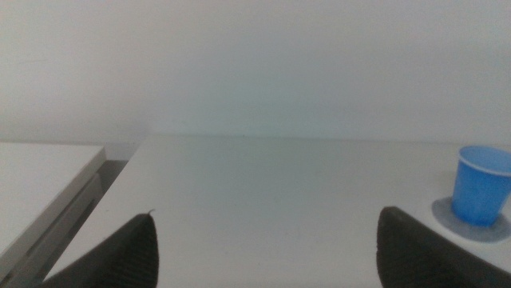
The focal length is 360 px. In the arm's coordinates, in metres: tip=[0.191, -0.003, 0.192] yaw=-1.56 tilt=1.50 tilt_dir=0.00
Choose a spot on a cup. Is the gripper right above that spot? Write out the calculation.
Cup: pixel (481, 186)
Spot straight below the gripper: below the image
Error right in the image ≈ 0.252 m
Error up in the image ≈ 0.240 m
Image right, in the arm's axes = (cos(yaw), sin(yaw)) = (cos(-1.56), sin(-1.56)) = (0.011, -1.000)
Image up, in the arm's axes = (-sin(yaw), cos(yaw)) = (1.000, 0.011)
Move = error right × image right + error up × image up = 0.252 × (0.011, -1.000) + 0.240 × (1.000, 0.011) = (0.243, -0.249) m
Goal = tip + move = (0.191, -0.003) + (0.243, -0.249) = (0.434, -0.252) m
Distance to move = √(0.243² + (-0.249)²) = 0.348 m
Lined up (within 0.02 m)? 0.348 ≥ 0.02, so no
